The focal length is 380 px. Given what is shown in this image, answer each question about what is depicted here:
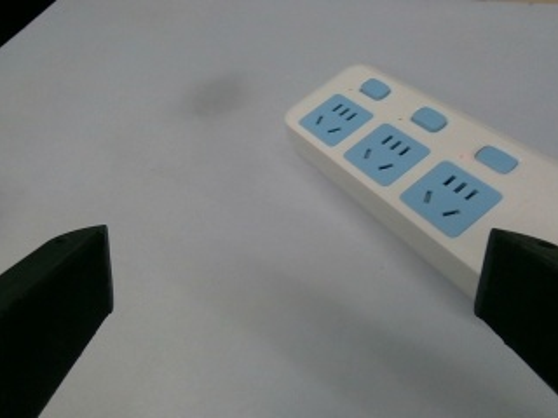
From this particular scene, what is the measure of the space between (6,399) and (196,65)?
1.141ft

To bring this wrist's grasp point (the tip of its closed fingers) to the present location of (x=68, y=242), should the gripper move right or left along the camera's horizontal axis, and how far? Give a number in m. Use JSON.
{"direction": "left", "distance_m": 0.047}

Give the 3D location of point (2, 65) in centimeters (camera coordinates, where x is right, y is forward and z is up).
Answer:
(-37.2, 48.3, 19.4)

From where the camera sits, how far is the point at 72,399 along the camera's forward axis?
0.207 m

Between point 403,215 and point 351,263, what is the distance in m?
0.041

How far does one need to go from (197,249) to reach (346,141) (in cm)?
11.4

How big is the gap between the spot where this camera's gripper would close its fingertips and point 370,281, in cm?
10.7

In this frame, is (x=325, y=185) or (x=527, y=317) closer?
(x=527, y=317)

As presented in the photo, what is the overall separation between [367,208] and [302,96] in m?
0.120

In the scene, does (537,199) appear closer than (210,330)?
Yes

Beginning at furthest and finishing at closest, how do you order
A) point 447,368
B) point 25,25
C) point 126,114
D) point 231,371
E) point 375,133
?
point 25,25 → point 126,114 → point 375,133 → point 231,371 → point 447,368

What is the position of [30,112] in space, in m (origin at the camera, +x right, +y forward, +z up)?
(-0.271, 0.394, 0.106)

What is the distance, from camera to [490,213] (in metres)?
0.179

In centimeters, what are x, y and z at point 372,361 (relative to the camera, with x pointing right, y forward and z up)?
(4.4, 18.2, -7.2)

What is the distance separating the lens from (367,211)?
0.227 m

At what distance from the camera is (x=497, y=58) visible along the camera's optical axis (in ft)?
0.886

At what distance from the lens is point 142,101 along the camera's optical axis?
0.348 m

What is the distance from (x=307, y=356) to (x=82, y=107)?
1.089ft

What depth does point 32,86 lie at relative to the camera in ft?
1.401

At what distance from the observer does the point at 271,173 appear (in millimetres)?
261

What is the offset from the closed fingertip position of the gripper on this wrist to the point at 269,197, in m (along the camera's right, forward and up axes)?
(-0.008, 0.137, 0.014)

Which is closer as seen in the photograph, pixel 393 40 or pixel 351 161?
pixel 351 161

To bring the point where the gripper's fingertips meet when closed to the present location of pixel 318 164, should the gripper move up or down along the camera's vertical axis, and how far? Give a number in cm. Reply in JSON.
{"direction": "up", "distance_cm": 3.5}

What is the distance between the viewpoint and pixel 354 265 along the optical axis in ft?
0.690

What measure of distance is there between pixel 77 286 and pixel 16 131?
39.7 centimetres

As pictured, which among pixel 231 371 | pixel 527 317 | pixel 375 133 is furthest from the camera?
pixel 375 133

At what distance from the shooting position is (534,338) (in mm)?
81
